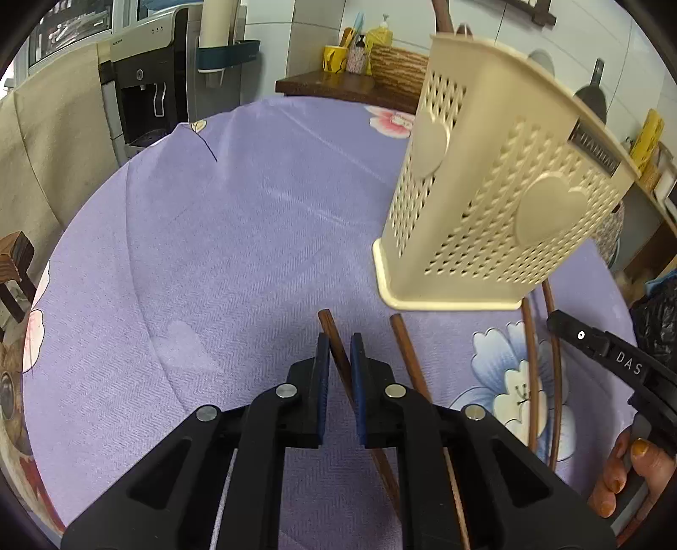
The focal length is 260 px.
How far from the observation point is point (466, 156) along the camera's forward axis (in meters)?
0.08

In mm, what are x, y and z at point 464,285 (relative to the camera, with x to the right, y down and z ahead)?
(79, 7, 151)

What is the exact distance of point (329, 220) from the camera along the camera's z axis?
20.5 centimetres

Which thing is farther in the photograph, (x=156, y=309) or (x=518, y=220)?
(x=156, y=309)

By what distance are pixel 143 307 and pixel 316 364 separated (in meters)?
0.12

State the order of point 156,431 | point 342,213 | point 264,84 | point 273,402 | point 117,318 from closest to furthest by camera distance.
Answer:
point 273,402
point 156,431
point 117,318
point 342,213
point 264,84

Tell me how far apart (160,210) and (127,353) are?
0.424 ft

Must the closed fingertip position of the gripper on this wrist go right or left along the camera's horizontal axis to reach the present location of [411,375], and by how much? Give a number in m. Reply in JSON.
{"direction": "right", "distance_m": 0.041}

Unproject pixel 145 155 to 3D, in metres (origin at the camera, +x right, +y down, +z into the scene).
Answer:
(-0.241, -0.148, 0.233)

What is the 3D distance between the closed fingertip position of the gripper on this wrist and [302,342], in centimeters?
2.3

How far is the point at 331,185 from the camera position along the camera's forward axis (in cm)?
23.6

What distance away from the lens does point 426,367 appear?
0.14 metres

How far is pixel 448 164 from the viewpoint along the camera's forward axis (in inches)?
3.56

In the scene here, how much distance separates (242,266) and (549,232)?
0.626 feet

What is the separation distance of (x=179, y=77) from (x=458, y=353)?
0.73m

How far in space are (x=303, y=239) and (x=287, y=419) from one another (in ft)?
0.46

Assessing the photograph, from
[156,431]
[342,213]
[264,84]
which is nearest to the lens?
[156,431]

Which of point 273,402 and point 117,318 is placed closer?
point 273,402

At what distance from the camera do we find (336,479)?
98 millimetres

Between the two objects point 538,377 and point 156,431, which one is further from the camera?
point 538,377

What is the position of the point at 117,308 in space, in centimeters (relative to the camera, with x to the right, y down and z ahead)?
(-14.8, 2.3, 12.7)

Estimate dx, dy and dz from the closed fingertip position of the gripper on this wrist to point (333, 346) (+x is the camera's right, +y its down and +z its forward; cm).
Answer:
(-0.3, 0.5, 0.9)

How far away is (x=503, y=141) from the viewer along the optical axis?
7.1cm

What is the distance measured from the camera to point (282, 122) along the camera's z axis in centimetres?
30.7

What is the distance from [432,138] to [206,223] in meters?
0.17

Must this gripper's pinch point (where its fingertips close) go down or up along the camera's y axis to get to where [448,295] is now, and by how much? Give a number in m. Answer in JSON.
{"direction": "up", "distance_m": 0.021}

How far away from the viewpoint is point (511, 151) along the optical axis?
0.07 meters
